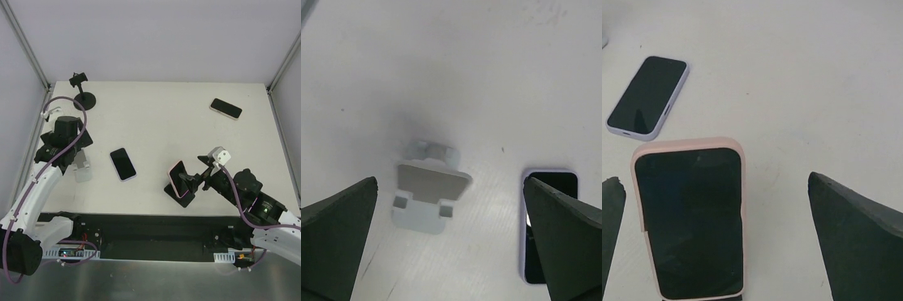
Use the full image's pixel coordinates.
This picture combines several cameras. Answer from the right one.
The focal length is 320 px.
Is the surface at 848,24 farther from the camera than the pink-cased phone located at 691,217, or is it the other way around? That would be the surface at 848,24.
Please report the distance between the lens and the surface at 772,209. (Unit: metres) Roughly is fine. About 0.37 metres from the camera.
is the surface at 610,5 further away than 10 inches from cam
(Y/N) Y.
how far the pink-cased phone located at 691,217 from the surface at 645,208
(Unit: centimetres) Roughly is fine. They're about 3 centimetres apart.
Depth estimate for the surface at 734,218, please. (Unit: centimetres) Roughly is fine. It's roughly 23 centimetres from the lens.
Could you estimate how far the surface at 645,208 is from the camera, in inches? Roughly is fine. Looks like 8 inches.
